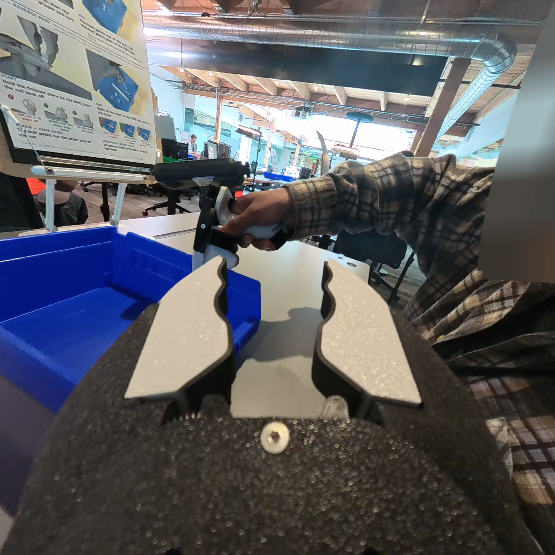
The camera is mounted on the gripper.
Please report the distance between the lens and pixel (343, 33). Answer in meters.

3.040 m

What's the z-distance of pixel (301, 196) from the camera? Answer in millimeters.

309 mm

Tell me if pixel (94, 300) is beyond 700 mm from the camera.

no

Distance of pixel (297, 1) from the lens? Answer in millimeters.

3372 mm

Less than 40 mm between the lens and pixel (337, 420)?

no

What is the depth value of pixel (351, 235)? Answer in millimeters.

2191 mm

